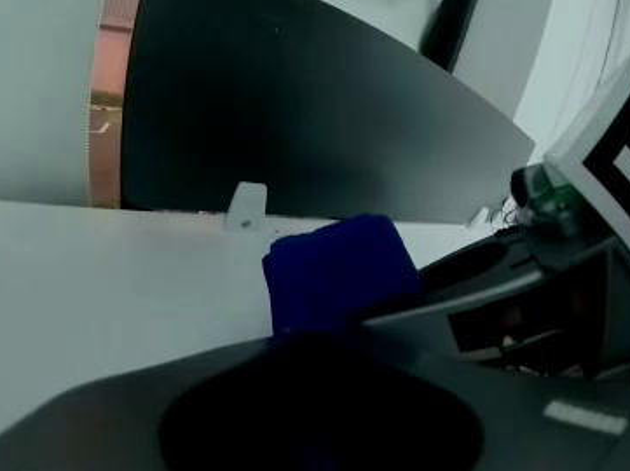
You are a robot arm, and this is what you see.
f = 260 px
Query: How wide does the cloth measure? In centimeters, please. Just the number.
Result: 5.4
Query: Estimate the physical length of the cloth from the picture. In centimeters, please. Just the number.
Result: 8.3
